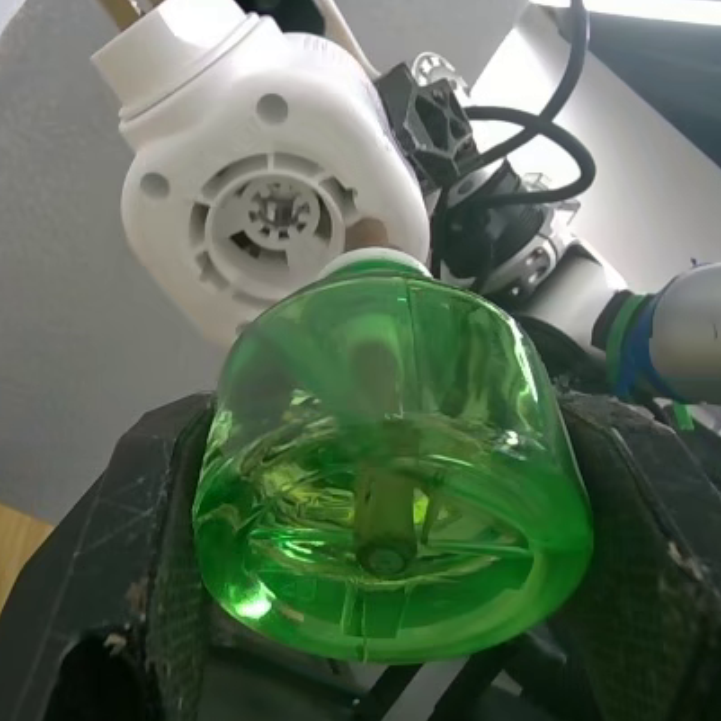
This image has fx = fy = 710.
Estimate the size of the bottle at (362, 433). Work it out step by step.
Actual size ≈ 4.8 cm
Endpoints: (316, 283), (432, 660)
Apparent size = sqrt((432 - 316)^2 + (660 - 283)^2) = 394 px
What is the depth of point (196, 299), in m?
0.14
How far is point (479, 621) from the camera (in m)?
0.08
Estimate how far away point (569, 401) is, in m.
0.09
